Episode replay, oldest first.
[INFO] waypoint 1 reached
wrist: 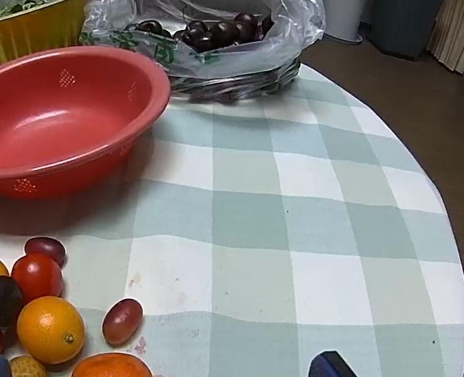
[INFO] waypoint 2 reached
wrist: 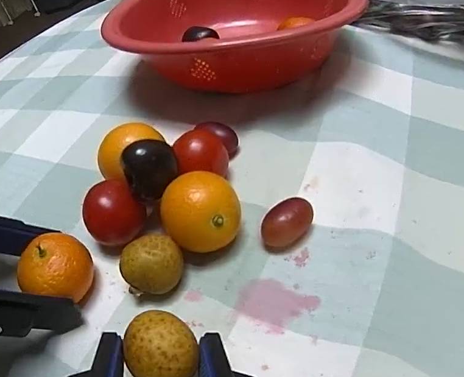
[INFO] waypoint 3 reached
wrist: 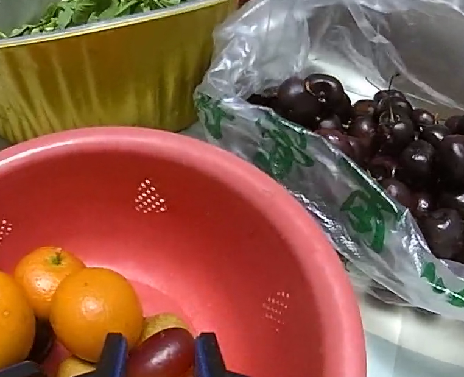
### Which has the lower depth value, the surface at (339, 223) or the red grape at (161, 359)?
red grape at (161, 359)

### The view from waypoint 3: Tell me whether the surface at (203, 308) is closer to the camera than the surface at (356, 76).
Yes

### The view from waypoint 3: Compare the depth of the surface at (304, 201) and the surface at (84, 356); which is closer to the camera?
surface at (84, 356)

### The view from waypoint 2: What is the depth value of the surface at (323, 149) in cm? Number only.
20.5

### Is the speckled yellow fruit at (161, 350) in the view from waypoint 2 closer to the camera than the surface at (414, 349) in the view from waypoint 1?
Yes

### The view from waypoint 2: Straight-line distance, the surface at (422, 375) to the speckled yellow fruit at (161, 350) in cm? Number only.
10.1

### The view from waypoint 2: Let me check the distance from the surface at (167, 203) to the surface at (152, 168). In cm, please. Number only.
1.7

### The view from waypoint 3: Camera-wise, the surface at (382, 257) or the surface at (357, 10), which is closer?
surface at (382, 257)

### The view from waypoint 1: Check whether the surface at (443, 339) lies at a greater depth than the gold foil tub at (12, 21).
No

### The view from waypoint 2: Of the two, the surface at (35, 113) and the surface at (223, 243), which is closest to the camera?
surface at (223, 243)

